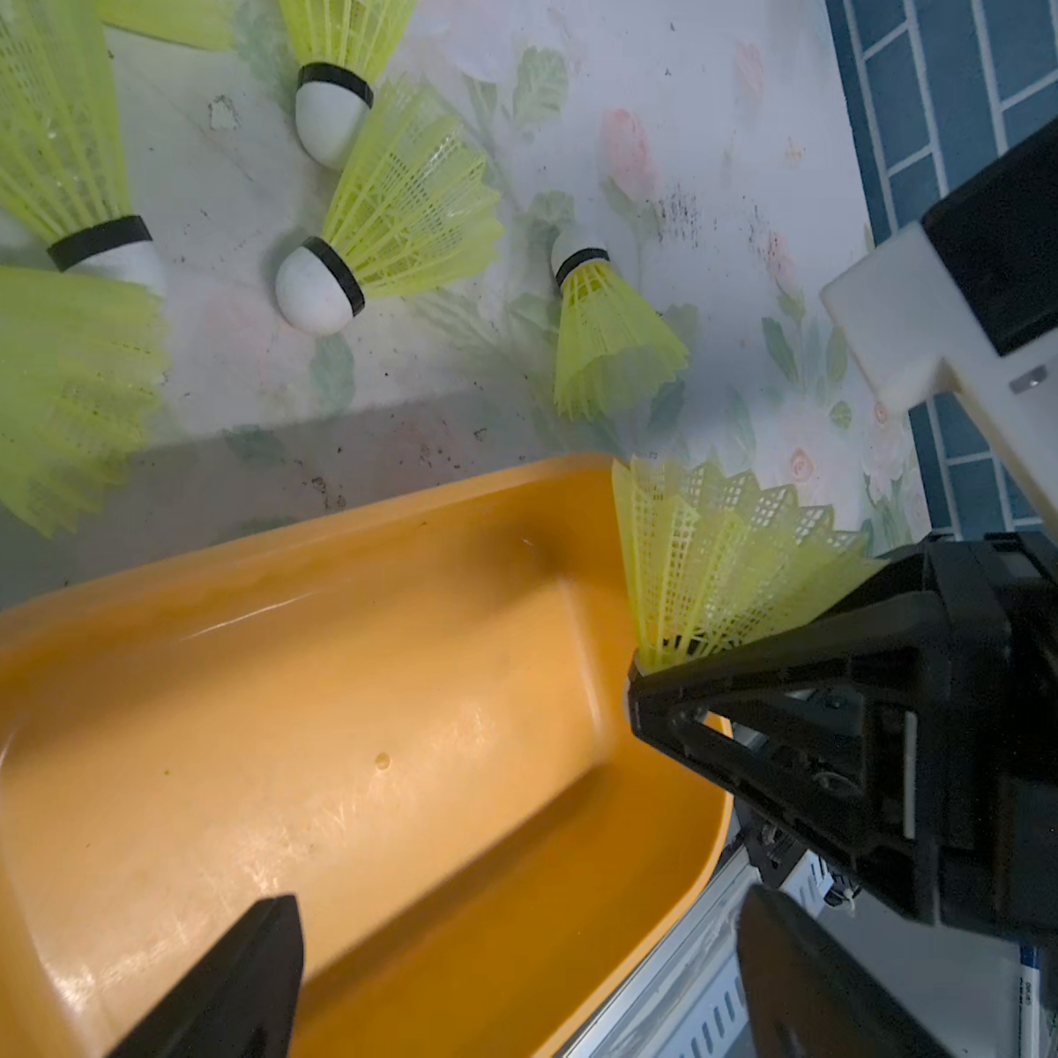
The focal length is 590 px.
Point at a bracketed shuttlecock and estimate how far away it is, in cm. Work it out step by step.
Location: (741, 563)
Edge pixels: (625, 568), (862, 536)
Apparent span = sqrt((862 - 625)^2 + (568 - 536)^2) = 239 px
Physical span ≈ 6.5 cm
Depth = focal length * physical span / apparent span = 590 * 6.5 / 239 = 16.0 cm
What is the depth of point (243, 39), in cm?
21.2
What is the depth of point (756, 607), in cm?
16.2
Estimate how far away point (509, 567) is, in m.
0.261
